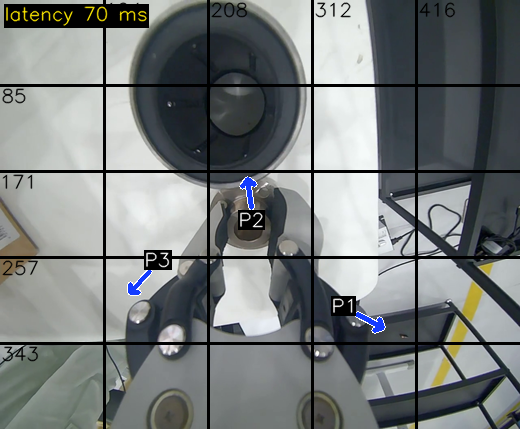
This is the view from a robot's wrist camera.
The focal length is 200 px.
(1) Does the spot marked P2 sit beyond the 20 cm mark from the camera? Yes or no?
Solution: no
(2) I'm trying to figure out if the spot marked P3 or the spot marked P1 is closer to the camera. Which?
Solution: the spot marked P3
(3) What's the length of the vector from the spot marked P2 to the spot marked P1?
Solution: ~143.6 cm
